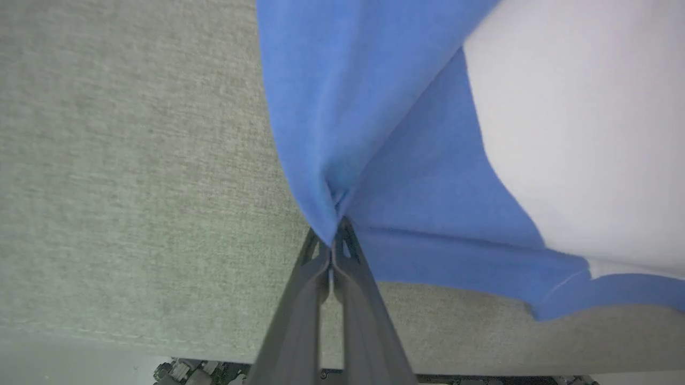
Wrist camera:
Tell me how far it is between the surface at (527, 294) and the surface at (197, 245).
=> roughly 16.7 cm
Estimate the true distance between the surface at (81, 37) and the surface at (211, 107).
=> roughly 4.7 cm
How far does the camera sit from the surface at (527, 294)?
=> roughly 13.9 cm
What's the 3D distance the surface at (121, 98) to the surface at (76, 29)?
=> roughly 2.5 cm
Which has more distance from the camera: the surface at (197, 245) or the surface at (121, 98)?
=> the surface at (197, 245)
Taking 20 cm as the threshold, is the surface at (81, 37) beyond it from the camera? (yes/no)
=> no
